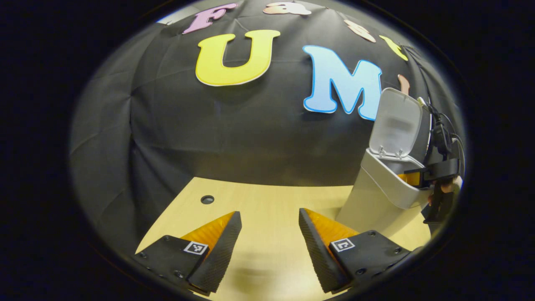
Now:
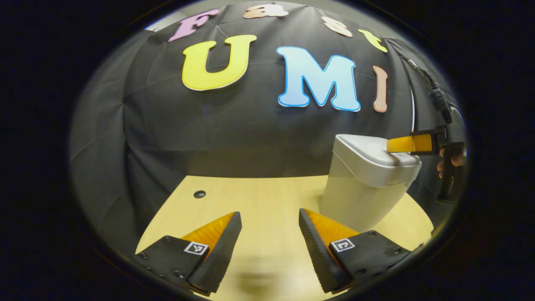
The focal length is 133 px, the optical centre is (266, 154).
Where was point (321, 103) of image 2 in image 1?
[348, 111]
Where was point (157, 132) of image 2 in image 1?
[166, 129]
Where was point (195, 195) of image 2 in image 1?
[203, 199]
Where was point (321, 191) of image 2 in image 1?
[340, 203]
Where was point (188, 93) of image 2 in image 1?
[202, 89]
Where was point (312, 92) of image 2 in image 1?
[340, 97]
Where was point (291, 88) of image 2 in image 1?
[318, 91]
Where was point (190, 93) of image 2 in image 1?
[204, 89]
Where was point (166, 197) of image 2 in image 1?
[171, 198]
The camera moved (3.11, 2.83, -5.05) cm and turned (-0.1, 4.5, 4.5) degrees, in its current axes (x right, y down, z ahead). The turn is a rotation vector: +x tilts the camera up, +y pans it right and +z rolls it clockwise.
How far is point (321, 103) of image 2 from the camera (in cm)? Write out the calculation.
Same point in image 1: (348, 111)
Lens distortion: too large to triangulate
Depth ~ 49.1 cm
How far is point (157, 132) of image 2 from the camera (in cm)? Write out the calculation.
Same point in image 1: (166, 129)
Lens distortion: too large to triangulate
Depth ~ 48.2 cm
